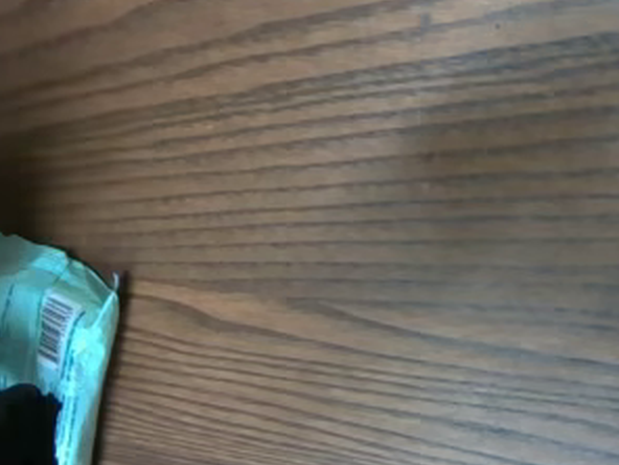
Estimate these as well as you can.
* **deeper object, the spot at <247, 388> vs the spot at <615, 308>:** the spot at <247, 388>
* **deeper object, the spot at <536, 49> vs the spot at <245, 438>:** the spot at <245, 438>
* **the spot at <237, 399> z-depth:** 280 mm
